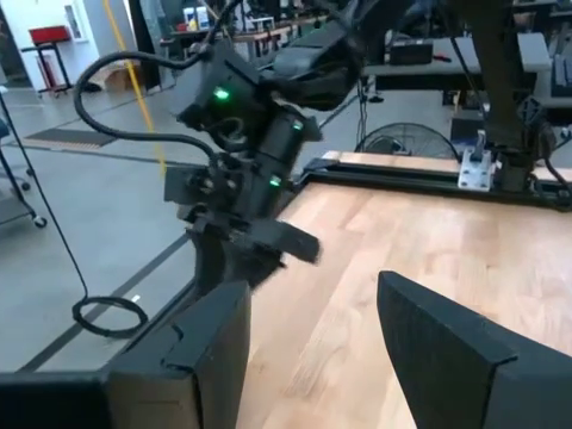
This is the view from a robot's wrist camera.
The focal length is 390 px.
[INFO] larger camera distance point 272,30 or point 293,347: point 272,30
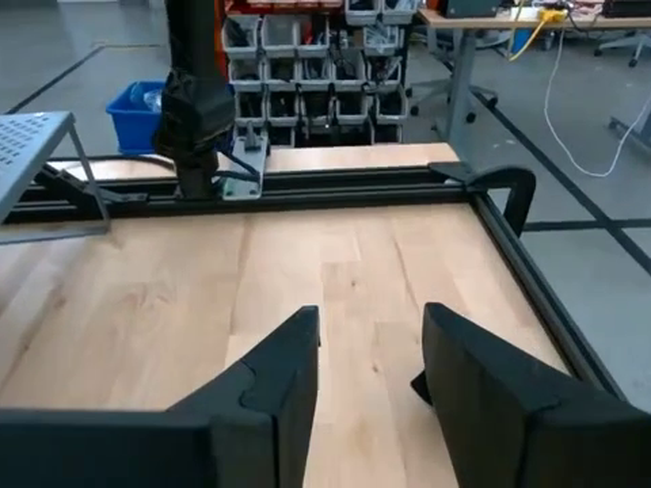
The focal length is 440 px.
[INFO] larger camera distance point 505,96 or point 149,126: point 505,96
